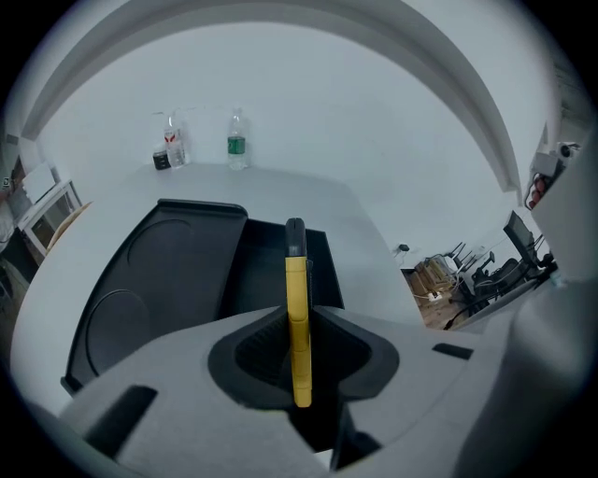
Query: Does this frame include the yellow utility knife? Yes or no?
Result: Yes.
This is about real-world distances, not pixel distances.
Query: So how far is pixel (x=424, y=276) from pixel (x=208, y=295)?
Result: 1.827 m.
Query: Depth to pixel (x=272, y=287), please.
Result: 0.191 m.
